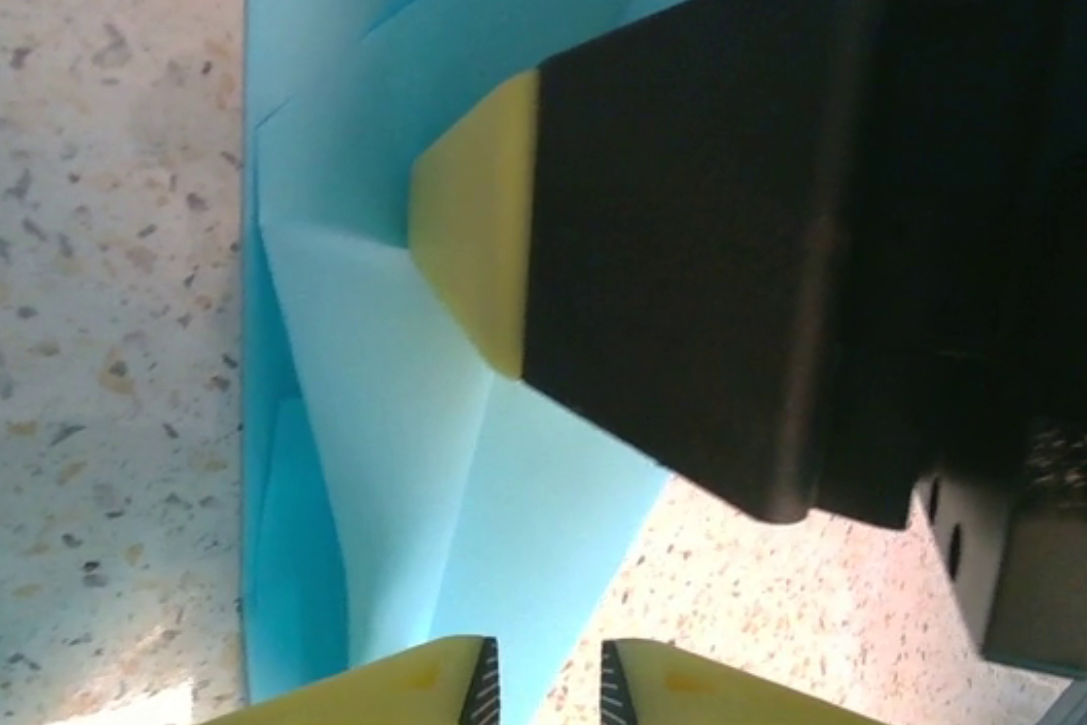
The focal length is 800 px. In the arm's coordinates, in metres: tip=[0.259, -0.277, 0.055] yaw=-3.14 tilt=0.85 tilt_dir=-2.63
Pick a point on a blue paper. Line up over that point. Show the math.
Blue paper: pixel (390, 15)
Where the gripper would land: (352, 579)
Offset right in the image ≈ 0.007 m
Offset up in the image ≈ 0.086 m
Image right, in the arm's axes = (cos(yaw), sin(yaw)) = (cos(-3.14), sin(-3.14)) = (-1.000, -0.002)
Image up, in the arm's axes = (-sin(yaw), cos(yaw)) = (0.002, -1.000)
Move = offset right × image right + offset up × image up = 0.007 × (-1.000, -0.002) + 0.086 × (0.002, -1.000) = (-0.007, -0.086) m
Target = tip + move = (0.259, -0.277) + (-0.007, -0.086) = (0.252, -0.363) m
Distance to move = √((-0.007)² + (-0.086)²) = 0.086 m
Lined up before the move (within 0.02 m)? 0.086 ≥ 0.02, so no
